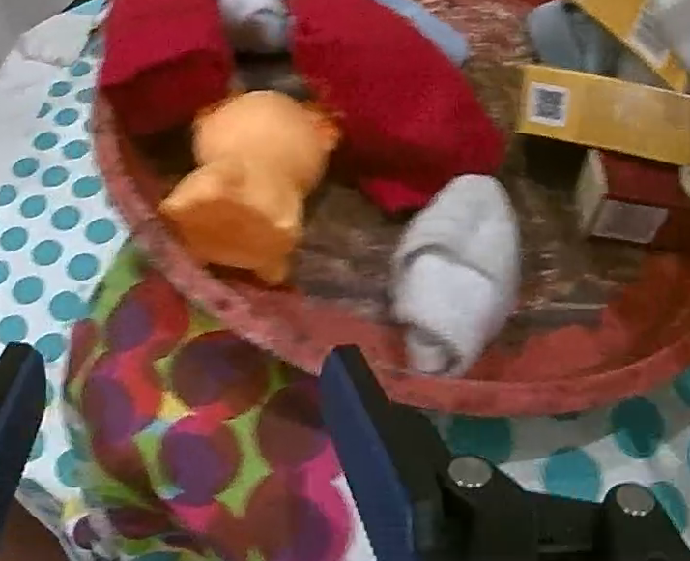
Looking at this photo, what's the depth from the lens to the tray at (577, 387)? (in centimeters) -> 16.8 cm.
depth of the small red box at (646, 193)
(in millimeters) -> 231 mm.
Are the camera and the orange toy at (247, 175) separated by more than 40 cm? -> No.
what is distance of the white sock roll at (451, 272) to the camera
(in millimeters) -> 197 mm.
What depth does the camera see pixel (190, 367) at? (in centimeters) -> 20.4 cm.
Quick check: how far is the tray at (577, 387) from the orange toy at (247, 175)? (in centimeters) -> 12.7 cm.
